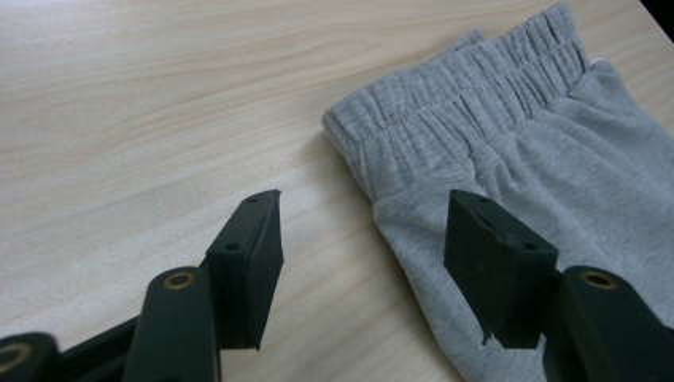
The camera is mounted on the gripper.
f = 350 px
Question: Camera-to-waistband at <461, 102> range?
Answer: Looks like 6.8 inches.

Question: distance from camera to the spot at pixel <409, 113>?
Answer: Estimated at 6.1 inches.

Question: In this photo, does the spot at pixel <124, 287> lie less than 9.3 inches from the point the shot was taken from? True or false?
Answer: true

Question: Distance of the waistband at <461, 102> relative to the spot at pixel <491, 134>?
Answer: Looks like 0.9 inches.

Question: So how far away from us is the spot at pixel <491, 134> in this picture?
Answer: 6.8 inches.

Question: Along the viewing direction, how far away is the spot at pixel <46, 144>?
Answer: Its depth is about 4.8 inches.

